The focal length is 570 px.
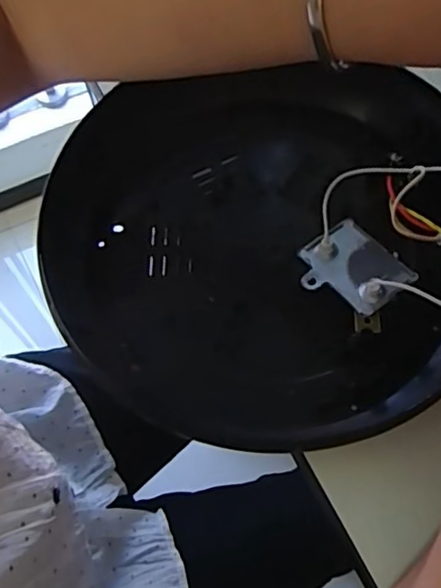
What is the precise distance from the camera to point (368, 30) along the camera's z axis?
23.0 centimetres

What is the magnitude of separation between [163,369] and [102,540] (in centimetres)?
22.9

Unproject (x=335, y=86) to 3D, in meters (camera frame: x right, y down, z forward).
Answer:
(0.073, -0.125, 0.380)

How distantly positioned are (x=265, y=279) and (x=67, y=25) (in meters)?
0.157

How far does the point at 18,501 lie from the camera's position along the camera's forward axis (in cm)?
27.6

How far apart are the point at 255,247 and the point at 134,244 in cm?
7.4

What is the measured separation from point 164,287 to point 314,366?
10.2 cm

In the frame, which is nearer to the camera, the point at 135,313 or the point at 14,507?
the point at 14,507

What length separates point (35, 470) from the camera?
0.304 meters

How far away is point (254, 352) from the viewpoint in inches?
12.67

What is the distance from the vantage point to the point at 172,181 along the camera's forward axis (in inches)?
14.95

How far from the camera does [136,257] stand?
0.354 metres

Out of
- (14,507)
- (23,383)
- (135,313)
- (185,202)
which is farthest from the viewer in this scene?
(23,383)

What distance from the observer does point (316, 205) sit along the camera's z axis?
0.363 meters

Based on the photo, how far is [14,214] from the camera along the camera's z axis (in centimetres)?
133.5

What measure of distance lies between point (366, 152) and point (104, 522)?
1.178 feet

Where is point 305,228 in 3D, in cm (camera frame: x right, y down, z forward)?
(5.2, -3.8, 35.7)

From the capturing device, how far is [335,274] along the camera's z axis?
13.27 inches

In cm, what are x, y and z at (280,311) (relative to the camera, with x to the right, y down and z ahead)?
(3.5, 1.1, 33.2)

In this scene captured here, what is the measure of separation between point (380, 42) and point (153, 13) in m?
0.092

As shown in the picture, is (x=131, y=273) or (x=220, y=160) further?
(x=220, y=160)

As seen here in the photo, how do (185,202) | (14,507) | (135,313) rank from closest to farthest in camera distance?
(14,507), (135,313), (185,202)

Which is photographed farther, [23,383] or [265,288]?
[23,383]
